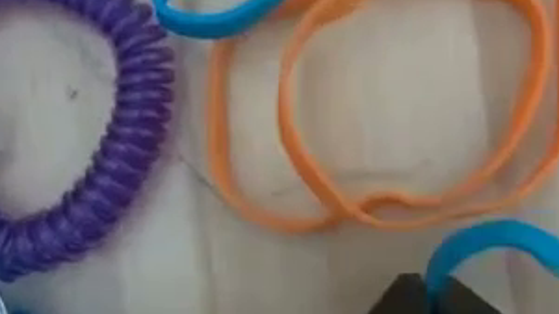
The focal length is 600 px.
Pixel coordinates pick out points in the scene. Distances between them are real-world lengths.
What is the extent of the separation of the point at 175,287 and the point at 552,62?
82 mm

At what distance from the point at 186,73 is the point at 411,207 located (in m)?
0.05

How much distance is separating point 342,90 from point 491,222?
37 millimetres

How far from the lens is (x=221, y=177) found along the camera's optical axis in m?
0.11

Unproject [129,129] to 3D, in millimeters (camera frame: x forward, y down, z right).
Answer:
(107, -4, -25)

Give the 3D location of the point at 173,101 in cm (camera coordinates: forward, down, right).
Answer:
(11.1, -1.0, -1.8)

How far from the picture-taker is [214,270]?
0.11 metres

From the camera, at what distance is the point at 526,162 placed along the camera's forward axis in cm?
10.9

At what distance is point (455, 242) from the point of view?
108 mm

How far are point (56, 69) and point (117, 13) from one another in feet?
0.05

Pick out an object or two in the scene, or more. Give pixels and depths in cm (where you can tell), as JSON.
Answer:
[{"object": "purple coil", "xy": [23, 108], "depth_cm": 11.3}, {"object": "orange band", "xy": [402, 62]}]

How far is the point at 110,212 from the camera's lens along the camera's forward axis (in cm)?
10.5

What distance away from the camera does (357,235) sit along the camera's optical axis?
0.358 feet

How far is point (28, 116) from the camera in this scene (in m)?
0.11

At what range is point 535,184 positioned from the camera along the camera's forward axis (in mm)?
107
